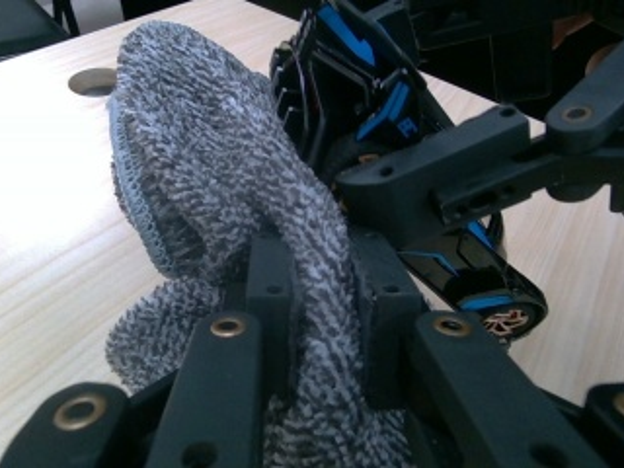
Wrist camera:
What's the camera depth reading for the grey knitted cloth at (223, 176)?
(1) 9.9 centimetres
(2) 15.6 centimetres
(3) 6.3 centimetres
(1)
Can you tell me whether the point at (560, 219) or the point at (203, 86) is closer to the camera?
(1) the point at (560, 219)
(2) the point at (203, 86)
(2)
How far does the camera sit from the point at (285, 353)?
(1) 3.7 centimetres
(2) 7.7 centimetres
(2)
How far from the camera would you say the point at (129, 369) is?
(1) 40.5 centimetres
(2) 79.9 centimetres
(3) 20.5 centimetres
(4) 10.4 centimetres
(4)
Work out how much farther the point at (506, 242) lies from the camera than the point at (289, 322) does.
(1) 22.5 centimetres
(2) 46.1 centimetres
(1)
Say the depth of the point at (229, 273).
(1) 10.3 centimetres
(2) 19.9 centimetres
(1)
